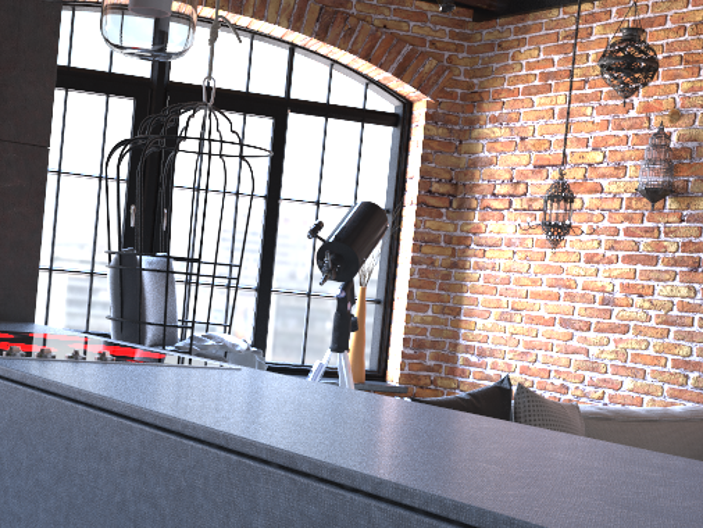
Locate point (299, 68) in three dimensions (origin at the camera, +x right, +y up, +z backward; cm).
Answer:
(-188, 697, -4461)

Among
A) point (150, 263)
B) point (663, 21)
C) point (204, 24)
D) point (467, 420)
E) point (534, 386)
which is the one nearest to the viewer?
point (467, 420)

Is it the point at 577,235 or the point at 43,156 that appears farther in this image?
the point at 577,235

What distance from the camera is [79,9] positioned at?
6582 mm

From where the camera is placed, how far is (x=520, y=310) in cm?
648

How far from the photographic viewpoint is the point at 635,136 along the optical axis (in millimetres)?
5967

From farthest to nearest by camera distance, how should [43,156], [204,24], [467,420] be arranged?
[204,24] → [43,156] → [467,420]

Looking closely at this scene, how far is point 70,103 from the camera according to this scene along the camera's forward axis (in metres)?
43.3

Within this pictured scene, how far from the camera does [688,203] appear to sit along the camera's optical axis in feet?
18.6

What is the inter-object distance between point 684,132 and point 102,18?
3802 millimetres

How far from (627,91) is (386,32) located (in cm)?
171

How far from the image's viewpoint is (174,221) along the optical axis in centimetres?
4402

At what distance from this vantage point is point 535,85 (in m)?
6.55

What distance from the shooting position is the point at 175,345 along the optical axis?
495 cm

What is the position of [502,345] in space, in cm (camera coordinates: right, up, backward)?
(80, -43, -657)

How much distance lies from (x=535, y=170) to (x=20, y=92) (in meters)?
3.58

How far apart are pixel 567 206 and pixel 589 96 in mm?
667

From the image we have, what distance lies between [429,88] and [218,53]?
38.4m

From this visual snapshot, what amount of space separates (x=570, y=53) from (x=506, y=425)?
15.8ft

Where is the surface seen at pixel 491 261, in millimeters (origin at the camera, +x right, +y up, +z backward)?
(753, 9, -6696)

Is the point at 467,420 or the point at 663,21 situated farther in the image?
the point at 663,21

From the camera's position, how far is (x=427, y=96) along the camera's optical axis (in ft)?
22.5

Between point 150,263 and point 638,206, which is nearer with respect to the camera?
point 150,263
